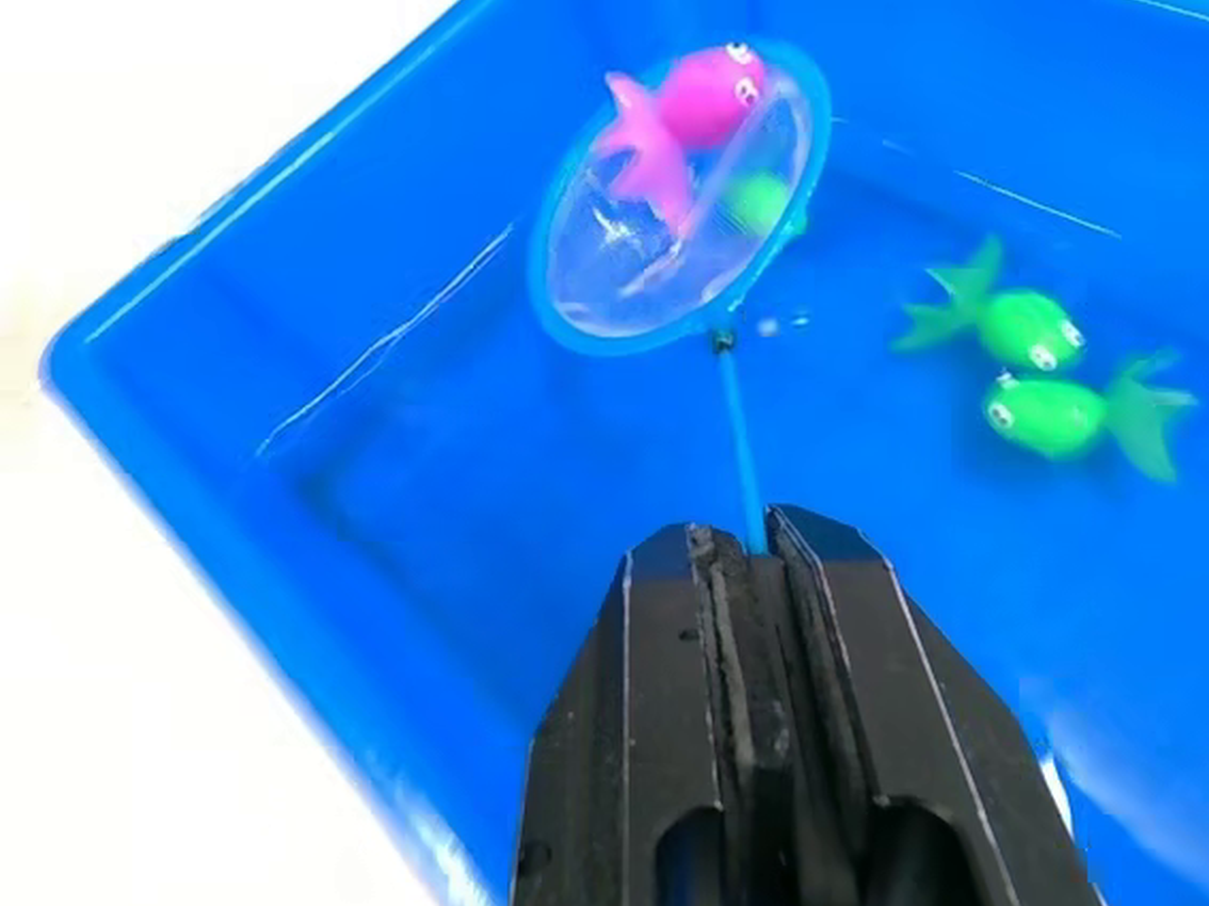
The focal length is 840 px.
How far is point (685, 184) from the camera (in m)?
0.178
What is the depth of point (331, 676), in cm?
13.2
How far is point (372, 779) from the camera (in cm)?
12.2
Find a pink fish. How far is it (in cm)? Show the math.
Position in the image: (685, 120)
Edges: (623, 197), (699, 54)
Span in pixels = sqrt((699 - 623)^2 + (197 - 54)^2) = 162 px
Actual span: about 3.7 cm
Distance = focal length * actual span / span in pixels = 840 * 3.7 / 162 = 19.2 cm
